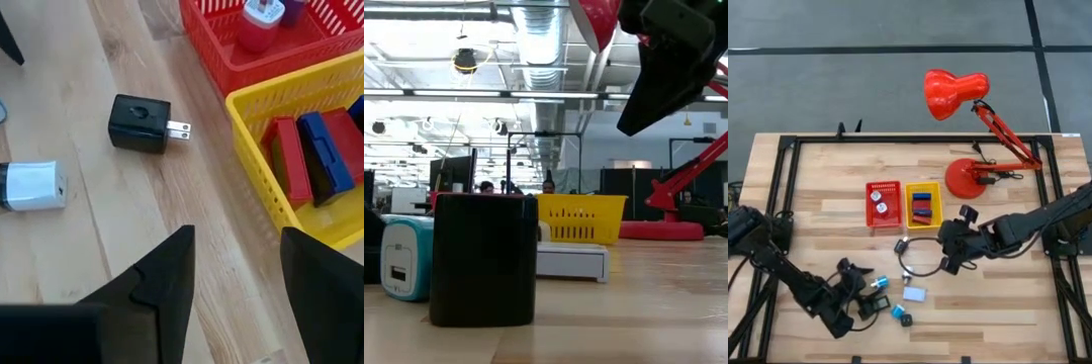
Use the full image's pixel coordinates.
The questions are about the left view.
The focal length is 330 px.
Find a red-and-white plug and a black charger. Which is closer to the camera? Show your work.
Red-and-white plug: pixel (258, 23), depth ≈ 26.4 cm
Black charger: pixel (137, 124), depth ≈ 21.8 cm
Compare the depths: 21.8 < 26.4
Answer: black charger
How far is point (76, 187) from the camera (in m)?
0.230
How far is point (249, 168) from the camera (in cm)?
23.3
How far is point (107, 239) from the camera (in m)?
0.220
